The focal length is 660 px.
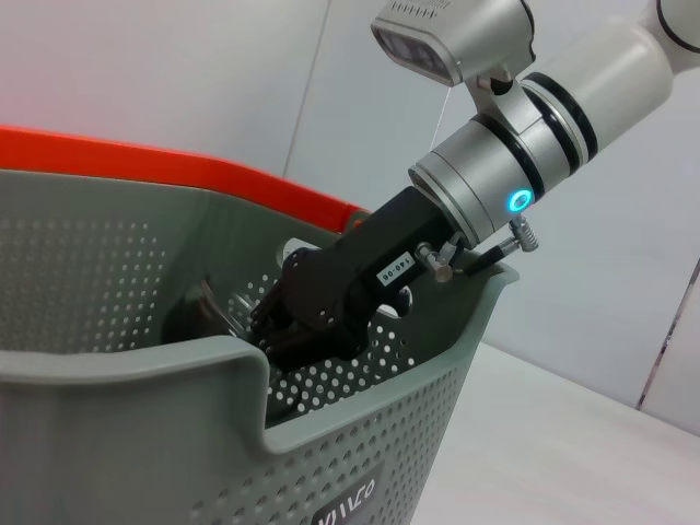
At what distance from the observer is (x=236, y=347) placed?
16.3 cm

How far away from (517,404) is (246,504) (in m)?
0.60

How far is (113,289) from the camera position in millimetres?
463

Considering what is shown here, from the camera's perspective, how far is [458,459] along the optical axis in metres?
0.58

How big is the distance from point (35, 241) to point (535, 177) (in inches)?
11.47

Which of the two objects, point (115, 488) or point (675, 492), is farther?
point (675, 492)

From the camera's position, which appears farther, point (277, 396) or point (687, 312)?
point (687, 312)

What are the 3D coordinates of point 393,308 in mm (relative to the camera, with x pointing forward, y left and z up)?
(471, -35, -30)

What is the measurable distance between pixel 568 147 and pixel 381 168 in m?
0.51

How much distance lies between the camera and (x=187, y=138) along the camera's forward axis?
1.752ft

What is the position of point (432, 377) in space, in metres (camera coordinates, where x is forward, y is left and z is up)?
(0.290, -0.039, -0.048)

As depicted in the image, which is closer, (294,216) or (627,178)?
(294,216)

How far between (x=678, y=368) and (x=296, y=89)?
0.59m

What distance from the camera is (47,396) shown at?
13.1 centimetres

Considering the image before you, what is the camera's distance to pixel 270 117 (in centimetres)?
61.7

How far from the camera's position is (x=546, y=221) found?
91.5 centimetres

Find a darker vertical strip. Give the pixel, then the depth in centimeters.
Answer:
[669,328], 84.6 centimeters

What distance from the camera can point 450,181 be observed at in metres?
0.36
